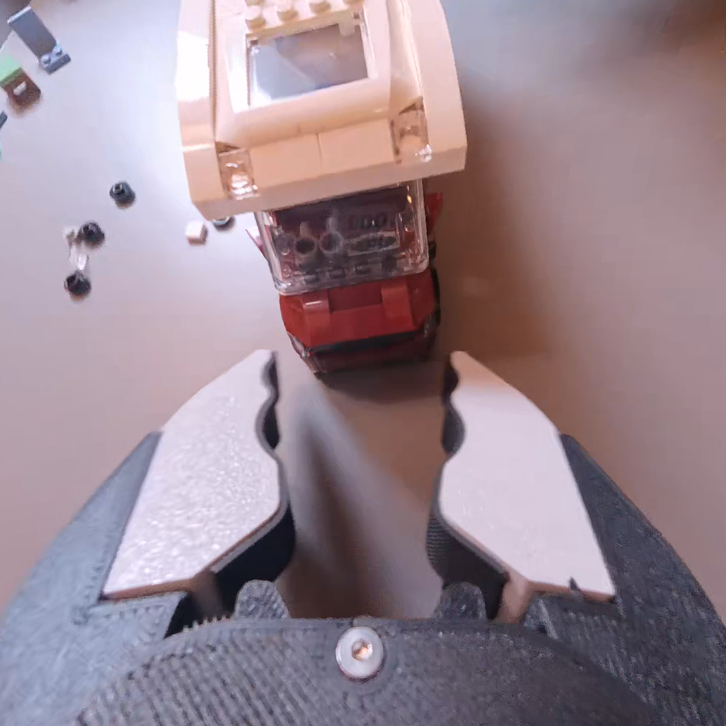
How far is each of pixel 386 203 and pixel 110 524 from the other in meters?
0.10

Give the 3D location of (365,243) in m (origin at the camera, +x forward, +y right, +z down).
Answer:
(0.117, 0.001, -0.035)

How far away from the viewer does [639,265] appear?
0.16 meters

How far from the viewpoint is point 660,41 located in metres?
0.19

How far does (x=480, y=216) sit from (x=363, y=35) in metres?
0.09

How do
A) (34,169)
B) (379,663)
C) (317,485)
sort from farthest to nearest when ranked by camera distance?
(34,169) → (317,485) → (379,663)

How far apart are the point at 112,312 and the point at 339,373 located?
111 millimetres

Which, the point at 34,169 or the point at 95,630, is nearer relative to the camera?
the point at 95,630

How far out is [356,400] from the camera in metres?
0.15

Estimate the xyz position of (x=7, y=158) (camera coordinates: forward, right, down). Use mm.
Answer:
(223, -196, -112)

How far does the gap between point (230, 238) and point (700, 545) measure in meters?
0.21

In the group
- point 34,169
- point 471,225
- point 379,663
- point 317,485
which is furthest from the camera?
point 34,169

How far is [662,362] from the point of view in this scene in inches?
5.64

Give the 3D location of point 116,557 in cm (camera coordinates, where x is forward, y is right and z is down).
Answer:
(6.3, -4.0, 3.2)

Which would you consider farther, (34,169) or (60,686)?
(34,169)

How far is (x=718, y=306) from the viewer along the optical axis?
0.483 feet

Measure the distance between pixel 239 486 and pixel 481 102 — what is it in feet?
0.67

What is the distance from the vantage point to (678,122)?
0.18 metres

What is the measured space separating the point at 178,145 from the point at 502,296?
0.18 metres

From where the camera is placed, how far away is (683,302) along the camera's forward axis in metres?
0.15

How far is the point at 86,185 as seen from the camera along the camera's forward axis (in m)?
0.21

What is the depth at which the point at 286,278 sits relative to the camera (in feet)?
0.40

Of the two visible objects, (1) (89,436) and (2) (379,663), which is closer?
(2) (379,663)
